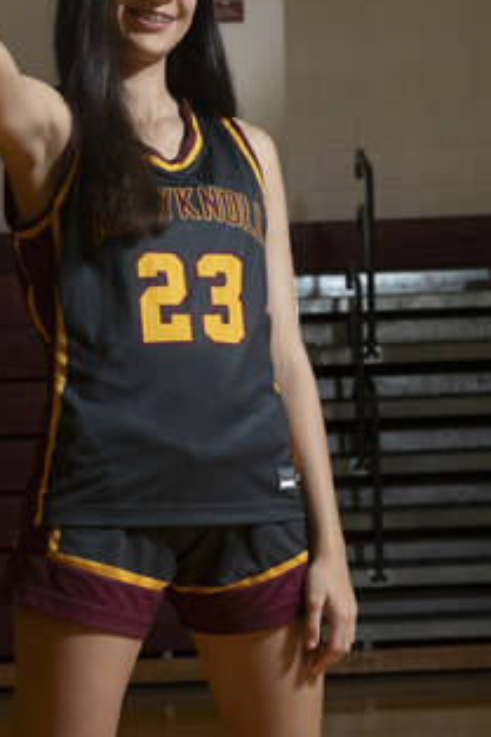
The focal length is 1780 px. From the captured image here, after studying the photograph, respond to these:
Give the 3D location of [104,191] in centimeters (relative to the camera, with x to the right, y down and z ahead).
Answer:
(-14, -17, 176)

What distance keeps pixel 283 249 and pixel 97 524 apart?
1.34 feet

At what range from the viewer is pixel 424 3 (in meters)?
7.95

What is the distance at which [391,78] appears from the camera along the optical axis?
7.93 metres

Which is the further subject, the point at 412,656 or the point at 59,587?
the point at 412,656

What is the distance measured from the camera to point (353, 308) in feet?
22.4

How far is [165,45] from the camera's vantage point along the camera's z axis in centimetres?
187

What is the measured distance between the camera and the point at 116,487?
174cm

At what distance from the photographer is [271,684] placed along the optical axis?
5.99 ft

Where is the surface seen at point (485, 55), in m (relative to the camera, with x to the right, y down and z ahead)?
(1.04, -1.36, 7.94)

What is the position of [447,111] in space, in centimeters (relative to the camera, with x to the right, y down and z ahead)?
(88, -112, 792)

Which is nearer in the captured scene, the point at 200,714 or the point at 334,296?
the point at 200,714

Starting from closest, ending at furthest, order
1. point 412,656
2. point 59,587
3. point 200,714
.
point 59,587 → point 200,714 → point 412,656

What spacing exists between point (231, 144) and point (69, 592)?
20.4 inches

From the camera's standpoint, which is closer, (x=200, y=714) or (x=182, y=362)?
(x=182, y=362)

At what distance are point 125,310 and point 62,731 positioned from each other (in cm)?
42

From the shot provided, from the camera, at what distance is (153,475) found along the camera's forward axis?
1.75 metres

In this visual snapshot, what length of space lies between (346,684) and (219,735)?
131 cm

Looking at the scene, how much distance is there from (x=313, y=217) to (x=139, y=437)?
6165 millimetres

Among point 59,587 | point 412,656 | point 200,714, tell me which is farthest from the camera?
point 412,656

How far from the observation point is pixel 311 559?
1.88 m

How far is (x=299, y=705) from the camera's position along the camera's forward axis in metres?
1.84

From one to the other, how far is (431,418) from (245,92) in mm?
1728
